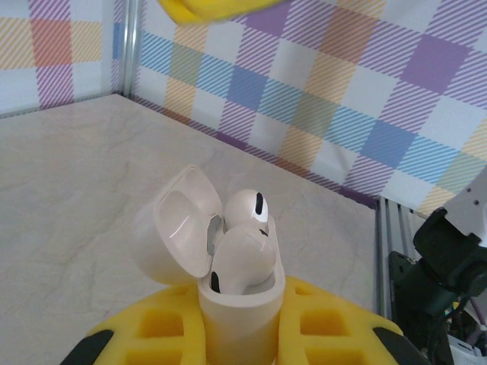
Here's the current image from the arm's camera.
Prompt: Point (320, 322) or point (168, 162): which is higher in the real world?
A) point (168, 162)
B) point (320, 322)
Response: B) point (320, 322)

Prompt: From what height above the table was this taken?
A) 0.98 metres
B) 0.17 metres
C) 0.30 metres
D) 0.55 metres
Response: C) 0.30 metres

